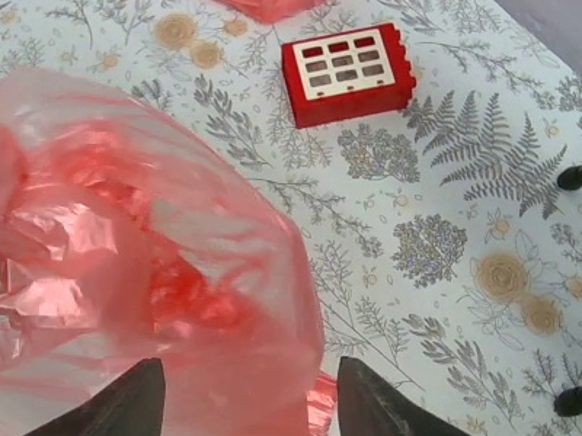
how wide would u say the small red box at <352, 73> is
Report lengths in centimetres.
Looks like 6.9 centimetres.
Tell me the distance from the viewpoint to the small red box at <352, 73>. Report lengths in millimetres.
Maybe 462 millimetres.
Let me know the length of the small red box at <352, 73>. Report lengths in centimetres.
Somewhere around 10.1 centimetres.
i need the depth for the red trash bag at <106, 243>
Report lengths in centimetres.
The red trash bag at <106, 243> sits about 15.4 centimetres away.
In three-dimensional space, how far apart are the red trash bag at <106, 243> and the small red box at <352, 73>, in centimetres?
Looks like 37.0 centimetres.
